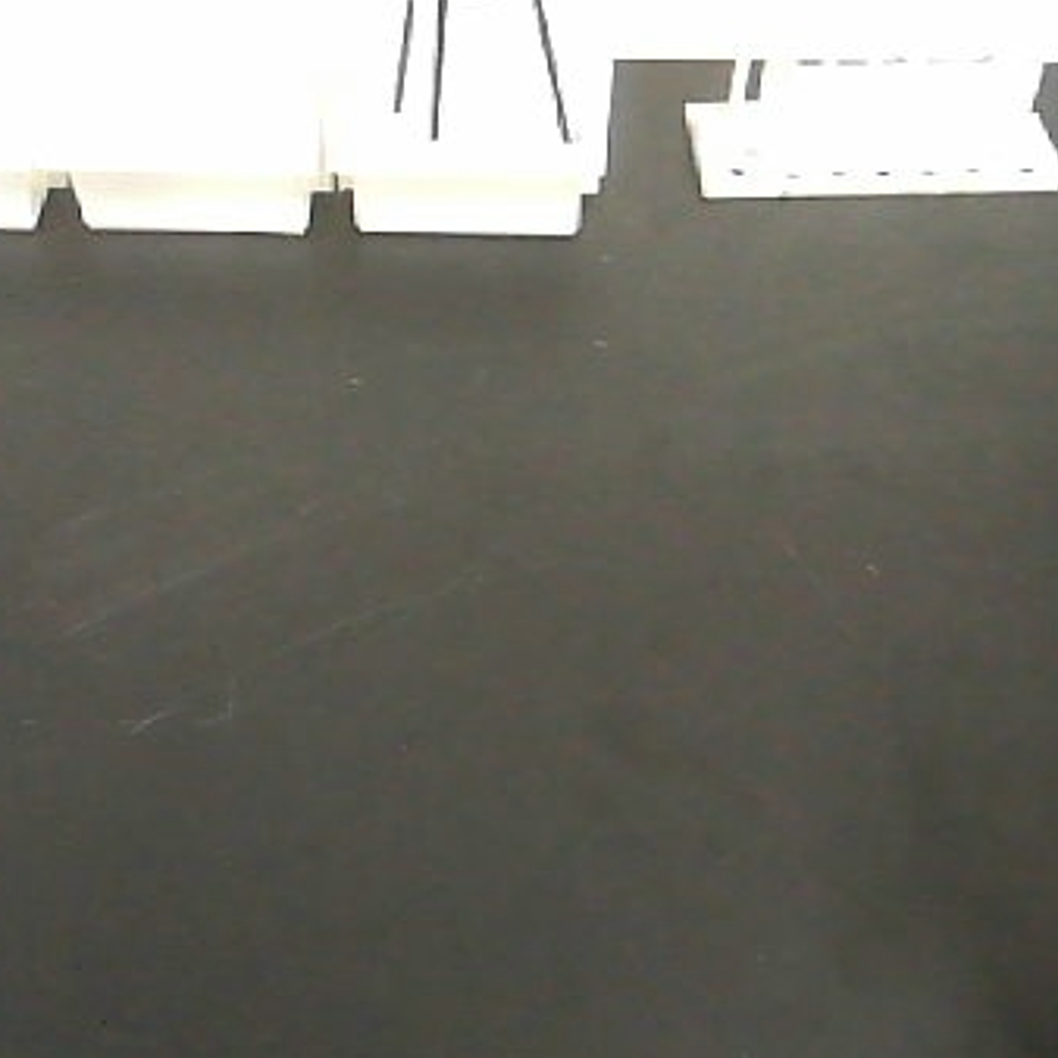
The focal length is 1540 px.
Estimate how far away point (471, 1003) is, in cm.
58.2
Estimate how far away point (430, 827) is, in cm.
63.3
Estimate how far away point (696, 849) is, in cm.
62.6
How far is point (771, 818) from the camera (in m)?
0.631
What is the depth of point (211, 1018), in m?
0.577
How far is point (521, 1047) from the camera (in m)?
0.572
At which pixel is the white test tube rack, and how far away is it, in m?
(815, 126), 0.938 m
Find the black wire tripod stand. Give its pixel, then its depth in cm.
(543, 29), 101.6 cm
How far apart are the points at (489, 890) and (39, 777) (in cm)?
19.6
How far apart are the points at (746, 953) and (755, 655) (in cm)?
16.0
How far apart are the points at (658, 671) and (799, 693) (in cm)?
6.3
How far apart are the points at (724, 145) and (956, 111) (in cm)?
14.2
